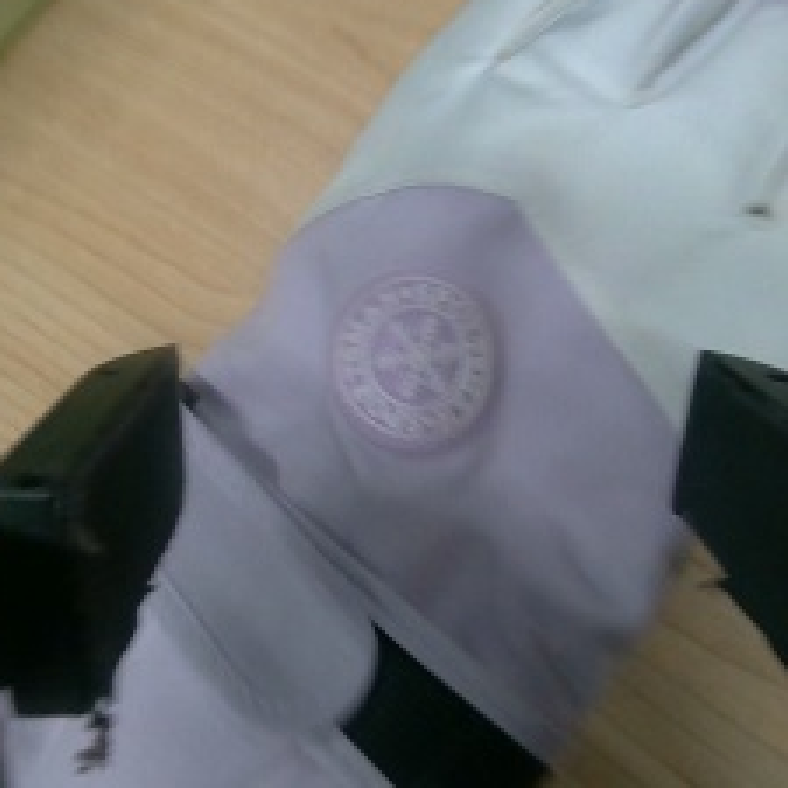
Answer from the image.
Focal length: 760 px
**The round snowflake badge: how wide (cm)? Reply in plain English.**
For the round snowflake badge, the width is 2.2cm.

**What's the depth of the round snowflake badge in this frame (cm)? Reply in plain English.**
In camera coordinates, the round snowflake badge has a depth of 10.8cm.

